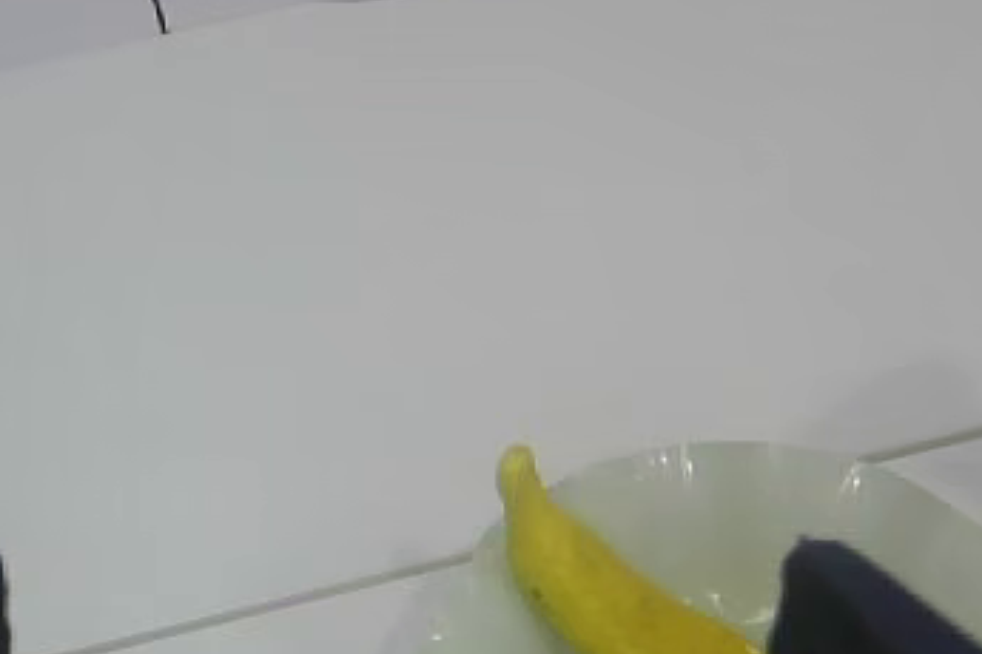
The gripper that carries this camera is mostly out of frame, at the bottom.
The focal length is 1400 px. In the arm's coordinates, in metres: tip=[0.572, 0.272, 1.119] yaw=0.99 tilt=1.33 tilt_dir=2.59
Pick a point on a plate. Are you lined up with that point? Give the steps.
Plate: pixel (932, 567)
Spot straight below the gripper: below the picture
Offset right in the picture ≈ 0.166 m
Offset up in the picture ≈ 0.278 m
Picture right, in the arm's axes = (cos(yaw), sin(yaw)) = (cos(0.99), sin(0.99)) = (0.549, 0.836)
Picture up, in the arm's axes = (-sin(yaw), cos(yaw)) = (-0.836, 0.549)
Move = offset right * picture right + offset up * picture up = 0.166 * (0.549, 0.836) + 0.278 * (-0.836, 0.549) = (-0.141, 0.291) m
Goal = tip + move = (0.572, 0.272) + (-0.141, 0.291) = (0.431, 0.563) m
Length of the move = sqrt((-0.141)^2 + 0.291^2) = 0.323 m
Lined up (within 0.02 m)? 0.323 >= 0.02, so no
